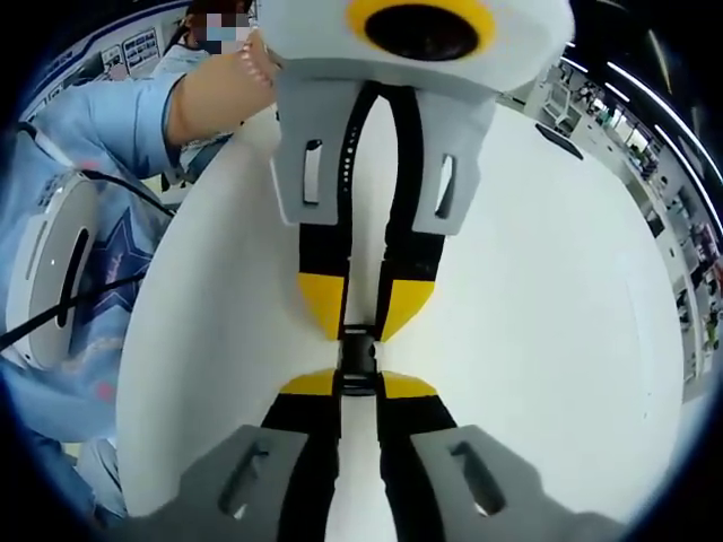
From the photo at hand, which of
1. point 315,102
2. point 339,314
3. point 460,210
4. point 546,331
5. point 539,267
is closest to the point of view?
point 315,102

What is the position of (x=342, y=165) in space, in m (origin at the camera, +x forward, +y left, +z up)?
(0.085, 0.007, 0.040)

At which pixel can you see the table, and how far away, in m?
(542, 316), 0.144 m

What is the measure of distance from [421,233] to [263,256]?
10.7cm

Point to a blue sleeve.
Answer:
(133, 122)

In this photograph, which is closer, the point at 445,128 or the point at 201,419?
the point at 445,128

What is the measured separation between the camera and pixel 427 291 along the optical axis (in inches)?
4.20

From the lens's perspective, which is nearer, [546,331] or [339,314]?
[339,314]

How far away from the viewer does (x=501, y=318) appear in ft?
0.465

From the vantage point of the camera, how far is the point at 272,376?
0.379 ft

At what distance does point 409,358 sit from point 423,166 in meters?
0.100

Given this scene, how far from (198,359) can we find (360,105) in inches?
6.23

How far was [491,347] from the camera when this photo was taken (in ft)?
0.433

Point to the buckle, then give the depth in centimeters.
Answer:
(358, 359), 12.2 centimeters

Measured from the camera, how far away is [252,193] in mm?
180

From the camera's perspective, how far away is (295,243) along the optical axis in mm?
159

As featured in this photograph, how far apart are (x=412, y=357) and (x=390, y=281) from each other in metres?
0.054

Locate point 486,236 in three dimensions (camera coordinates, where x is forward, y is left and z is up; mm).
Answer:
(176, -103, 27)

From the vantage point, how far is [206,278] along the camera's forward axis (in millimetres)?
140

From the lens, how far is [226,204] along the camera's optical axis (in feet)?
0.566
